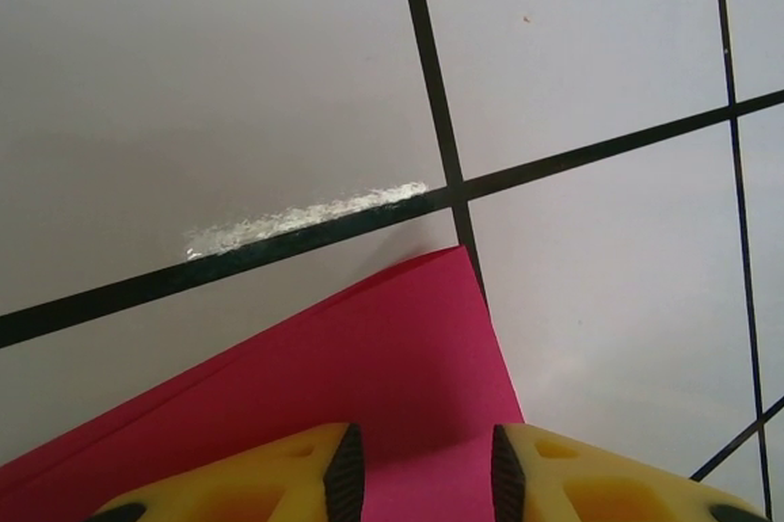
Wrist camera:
- horizontal and vertical gripper correction for the paper at 398,357: 5 mm to the left and 13 mm up
- end effector advance needed to reach the paper at 398,357: 9 mm
